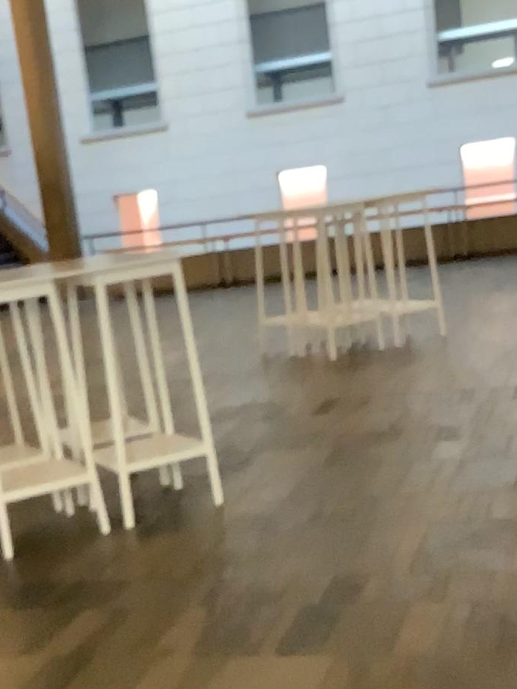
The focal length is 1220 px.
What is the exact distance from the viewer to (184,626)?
4119 millimetres

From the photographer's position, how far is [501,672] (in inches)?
136

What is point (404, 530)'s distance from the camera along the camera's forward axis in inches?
191

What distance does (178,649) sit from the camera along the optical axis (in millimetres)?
3907
